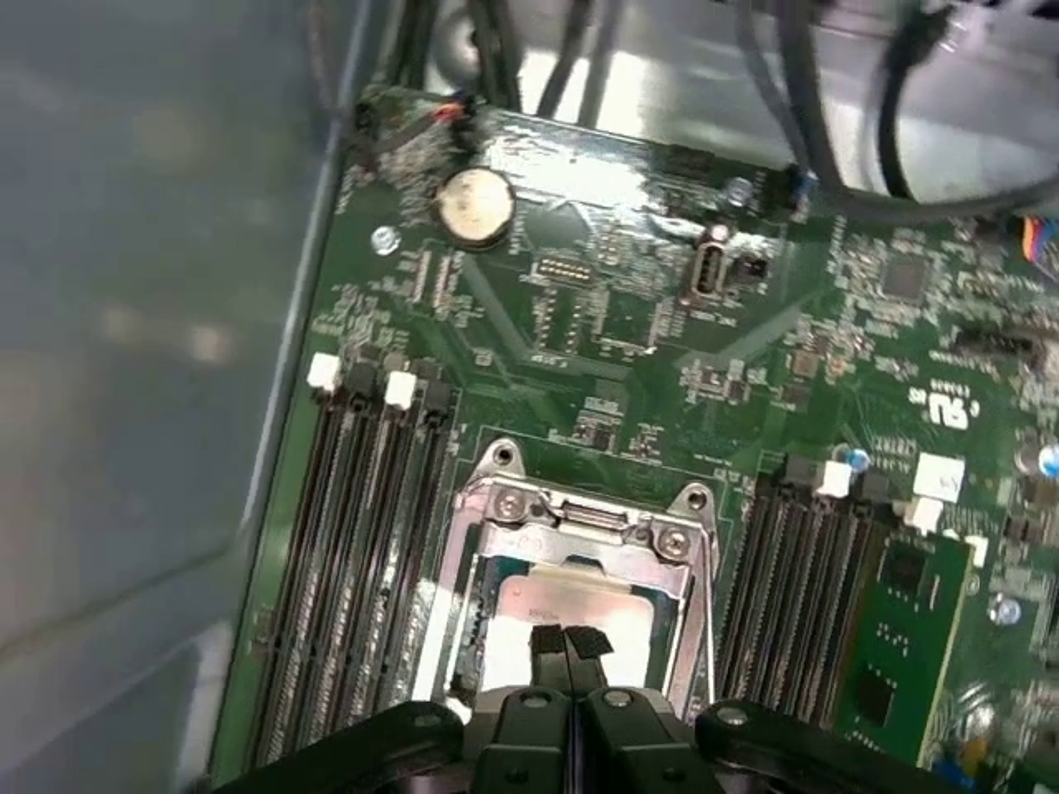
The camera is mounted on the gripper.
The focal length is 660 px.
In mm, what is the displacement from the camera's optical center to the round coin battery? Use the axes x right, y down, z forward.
(-14, -54, 180)
